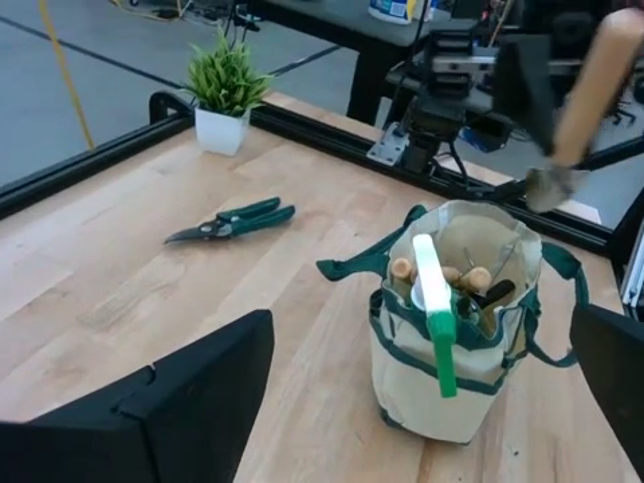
The gripper must shift which way to line up with the green spray bottle @ (432,318), left or right? Format: JSON
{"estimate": "right"}
How far must you still advance to be level with the green spray bottle @ (432,318), in m? Format: JSON
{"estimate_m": 0.116}
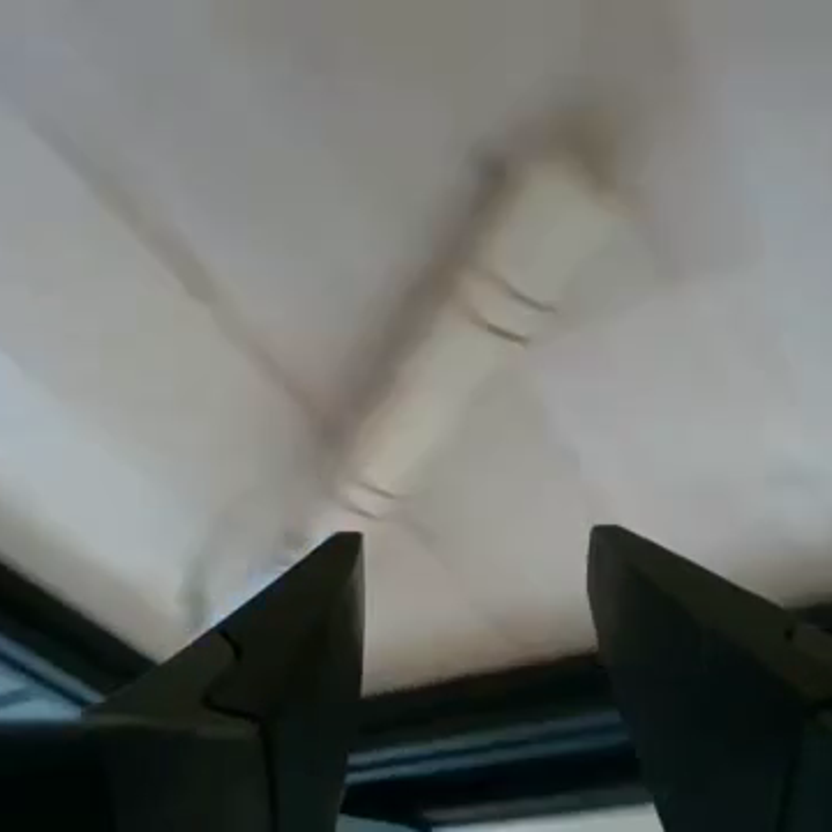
How far must you still advance to be level with the wooden handle @ (463,324), in m? Format: JSON
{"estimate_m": 0.056}
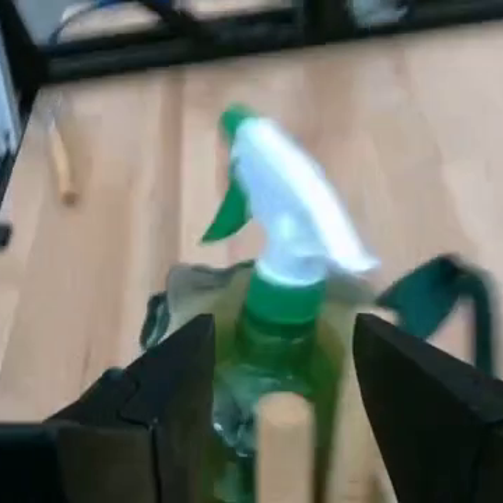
How far must you still advance to be level with the bottle @ (287,239), in m? Format: JSON
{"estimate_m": 0.066}
